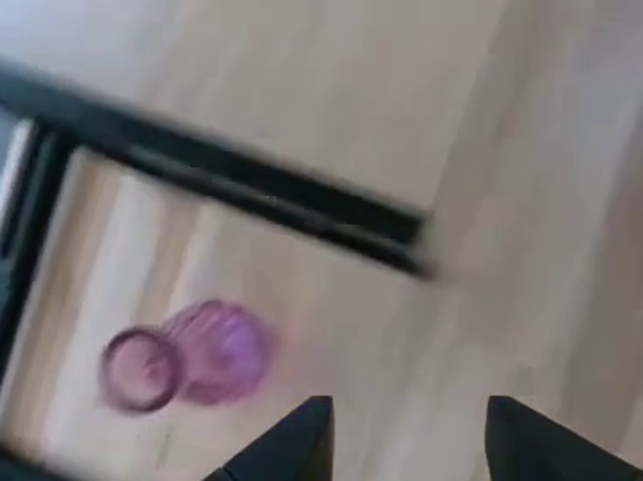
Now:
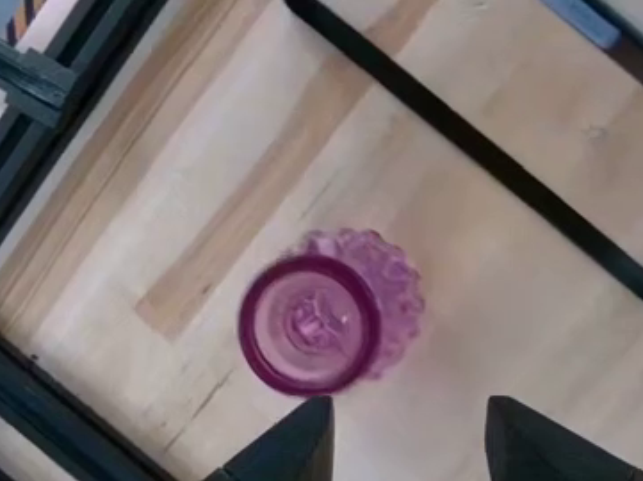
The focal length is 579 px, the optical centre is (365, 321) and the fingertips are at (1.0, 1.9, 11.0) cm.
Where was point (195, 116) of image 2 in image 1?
[98, 262]
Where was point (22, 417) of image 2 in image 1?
out of view
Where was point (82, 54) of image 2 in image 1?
[15, 247]
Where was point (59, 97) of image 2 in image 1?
[7, 279]
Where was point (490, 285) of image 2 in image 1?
[324, 306]
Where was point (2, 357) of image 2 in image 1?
[21, 467]
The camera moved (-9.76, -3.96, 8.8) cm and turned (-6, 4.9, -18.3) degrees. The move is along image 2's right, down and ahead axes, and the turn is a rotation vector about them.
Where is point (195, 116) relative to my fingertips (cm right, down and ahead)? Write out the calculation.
In image 1: (98, 262)
Lens distortion: small
With the camera's turn undone = (98, 262) rotated by (6, -4.9, 18.3) degrees = (73, 102)
Shift in x = 73 - 195 = -122 px
Pixels from centre = 73 - 365 = -292 px
Depth = (focal length · move right - pixels from centre · move ahead) / shift = (579 · (-9.76) - (-292) · 8.8) / (-122) = (-5651.04 - (-2569.6)) / (-122) = -3081.44 / (-122) = 25.3 cm
Right of the camera = (x - centre x) · depth / focal length = (195 - 365) · 25.3 / 579 = -7.4 cm
Down from the camera = (y - centre y) · depth / focal length = (116 - 321) · 25.3 / 579 = -9.0 cm
Offset = (right, down, depth) - fingertips = (-7.4, -9.0, 25.3) - (1.0, 1.9, 11.0) = (-8.4, -10.9, 14.3) cm
Between the fingers? no
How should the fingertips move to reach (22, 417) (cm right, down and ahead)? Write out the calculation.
In image 1: out of view, so can't triangulate
Depth ≈ 25.6 cm
Right of the camera ≈ -15.4 cm
Down from the camera ≈ 4.3 cm
Offset = (right, down, depth) - fingertips = (-15.4, 4.3, 25.6) - (1.0, 1.9, 11.0) = (-16.4, 2.4, 14.6) cm
Between the fingers? no
